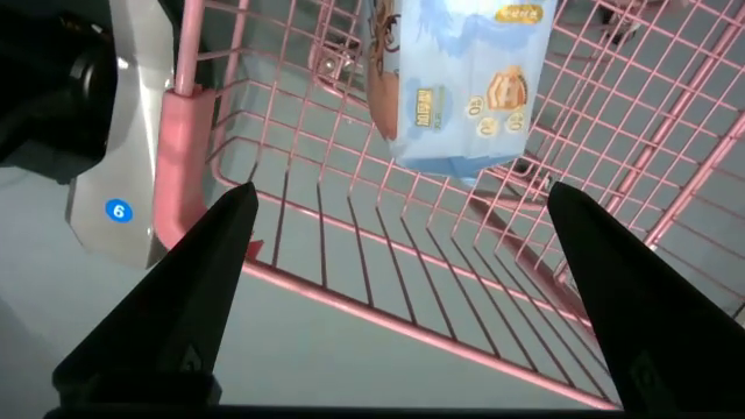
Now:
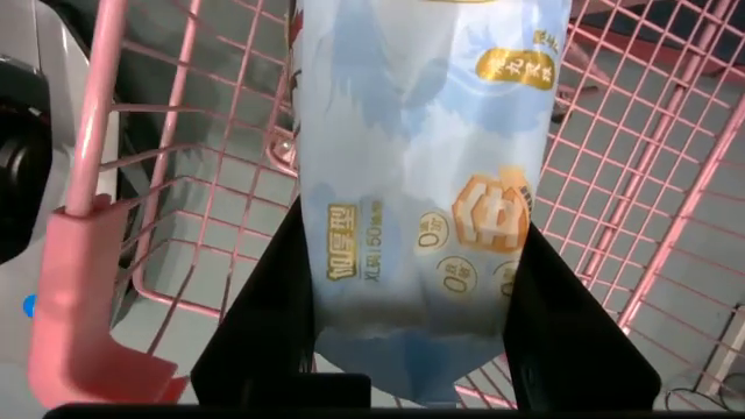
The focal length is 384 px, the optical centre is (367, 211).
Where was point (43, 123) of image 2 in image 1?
[105, 41]
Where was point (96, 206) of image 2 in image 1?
[194, 91]
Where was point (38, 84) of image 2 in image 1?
[99, 0]
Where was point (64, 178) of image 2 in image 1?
[131, 90]
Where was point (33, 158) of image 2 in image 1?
[99, 74]
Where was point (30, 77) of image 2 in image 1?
out of view
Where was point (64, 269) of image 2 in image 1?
[175, 139]
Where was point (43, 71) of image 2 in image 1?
out of view
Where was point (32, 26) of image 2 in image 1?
out of view
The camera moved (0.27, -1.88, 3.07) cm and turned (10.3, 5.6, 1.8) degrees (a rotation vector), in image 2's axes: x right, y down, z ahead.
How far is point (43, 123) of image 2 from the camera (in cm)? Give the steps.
Same point in image 1: (105, 41)
Lens distortion: small
Without the rotation = (105, 41) rotated by (-10.3, -5.6, -1.8) degrees = (60, 118)
Shift in x = 60 - 43 = 17 px
Pixels from centre = 60 - 367 = -307 px
Depth = (focal length * move right - pixels from centre * move ahead) / shift = (384 * 0.27 - (-307) * 3.07) / 17 = (103.68 - (-942.49)) / 17 = 1046.17 / 17 = 61.5 cm
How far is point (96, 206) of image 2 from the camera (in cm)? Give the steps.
Same point in image 1: (194, 91)
Lens distortion: small
Without the rotation = (194, 91) rotated by (-10.3, -5.6, -1.8) degrees = (152, 166)
Shift in x = 152 - 96 = 56 px
Pixels from centre = 152 - 367 = -215 px
Depth = (focal length * move right - pixels from centre * move ahead) / shift = (384 * 0.27 - (-215) * 3.07) / 56 = (103.68 - (-660.05)) / 56 = 763.73 / 56 = 13.6 cm
